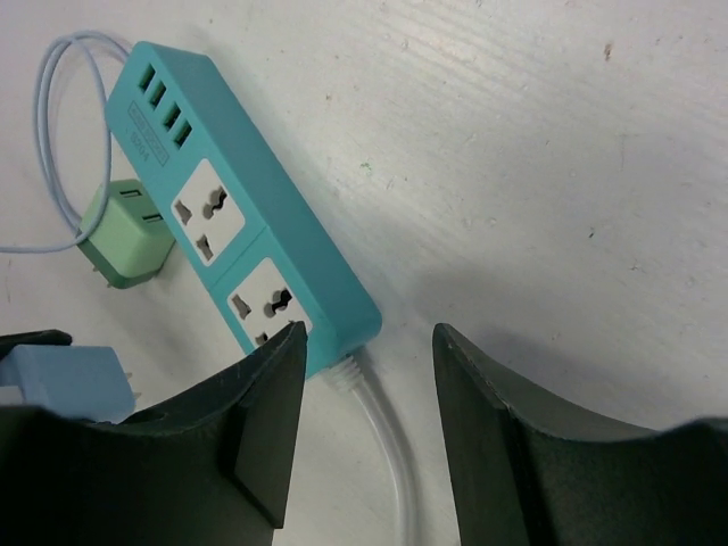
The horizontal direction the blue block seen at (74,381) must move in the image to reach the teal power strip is right.
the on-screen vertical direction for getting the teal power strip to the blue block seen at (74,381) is down
